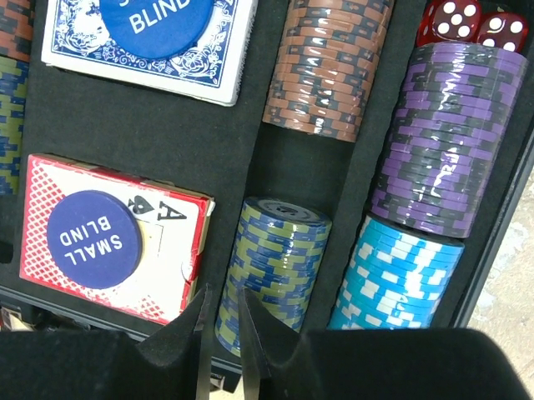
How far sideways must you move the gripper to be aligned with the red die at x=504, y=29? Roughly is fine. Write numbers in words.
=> Four inches to the right.
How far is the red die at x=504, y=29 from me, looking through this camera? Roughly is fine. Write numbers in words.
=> Five inches.
